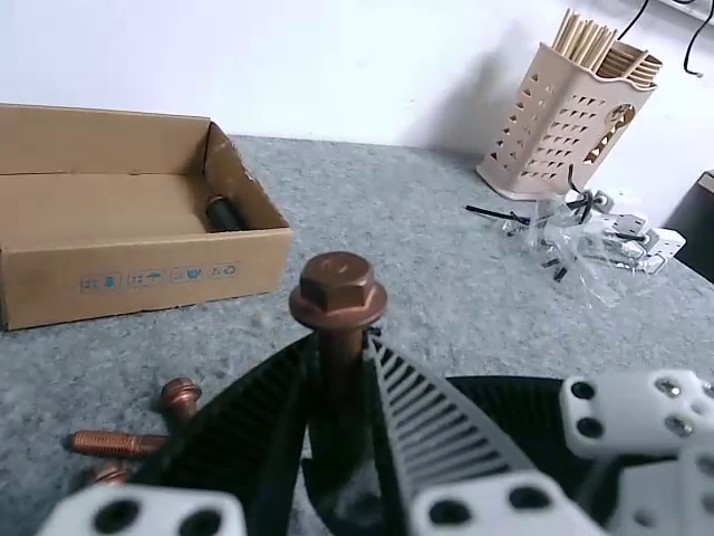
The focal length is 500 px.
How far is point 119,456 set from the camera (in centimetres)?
22.1

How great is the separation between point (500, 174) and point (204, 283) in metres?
0.45

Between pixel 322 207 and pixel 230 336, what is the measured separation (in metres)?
0.18

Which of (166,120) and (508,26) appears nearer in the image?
(166,120)

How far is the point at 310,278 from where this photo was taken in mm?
109

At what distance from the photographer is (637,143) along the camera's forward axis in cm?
76.8

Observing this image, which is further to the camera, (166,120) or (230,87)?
(230,87)

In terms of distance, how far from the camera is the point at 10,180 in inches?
13.24

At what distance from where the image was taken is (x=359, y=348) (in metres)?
0.12

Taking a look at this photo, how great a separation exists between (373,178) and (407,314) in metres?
0.20

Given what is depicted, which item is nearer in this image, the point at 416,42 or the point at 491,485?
the point at 491,485

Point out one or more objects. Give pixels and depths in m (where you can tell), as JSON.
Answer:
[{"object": "copper bolt", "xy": [338, 293], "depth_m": 0.106}, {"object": "clear plastic bag", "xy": [587, 230]}, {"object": "perforated beige holder", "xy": [562, 111], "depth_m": 0.557}]

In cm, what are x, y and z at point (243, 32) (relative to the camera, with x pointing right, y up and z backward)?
(-9.9, 20.3, -44.1)

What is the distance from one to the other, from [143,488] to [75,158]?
337 mm

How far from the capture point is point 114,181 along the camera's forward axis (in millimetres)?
371

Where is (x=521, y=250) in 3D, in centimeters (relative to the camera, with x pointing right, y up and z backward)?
(16.0, 1.6, -49.2)

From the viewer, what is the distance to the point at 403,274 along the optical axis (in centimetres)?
39.6

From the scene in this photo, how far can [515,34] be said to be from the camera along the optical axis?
0.59m
